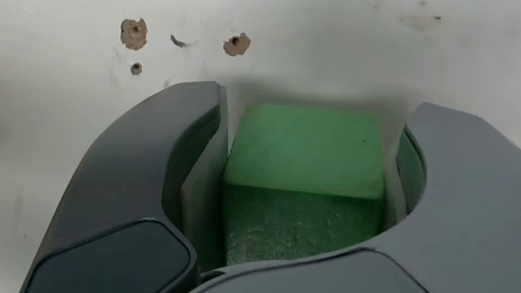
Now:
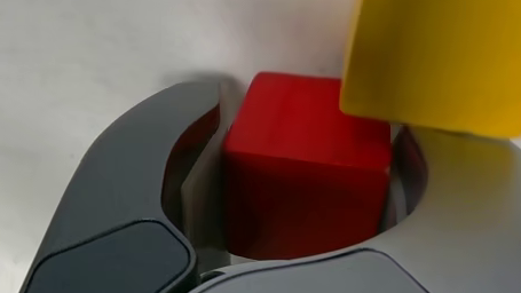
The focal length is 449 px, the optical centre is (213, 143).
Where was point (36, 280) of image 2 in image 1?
on the gripper
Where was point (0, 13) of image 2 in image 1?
out of view
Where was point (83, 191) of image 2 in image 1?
on the gripper
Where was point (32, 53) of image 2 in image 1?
out of view
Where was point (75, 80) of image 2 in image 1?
out of view
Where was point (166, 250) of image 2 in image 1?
on the gripper
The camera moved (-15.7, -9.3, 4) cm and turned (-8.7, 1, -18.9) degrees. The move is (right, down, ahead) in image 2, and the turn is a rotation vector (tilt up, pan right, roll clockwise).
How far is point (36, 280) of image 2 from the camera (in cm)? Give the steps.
Match in image 1: it moves with the camera, so can't triangulate
Depth ~ 7.0 cm
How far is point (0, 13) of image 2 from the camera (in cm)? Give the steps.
Match in image 1: out of view, so can't triangulate
Depth ~ 14.7 cm
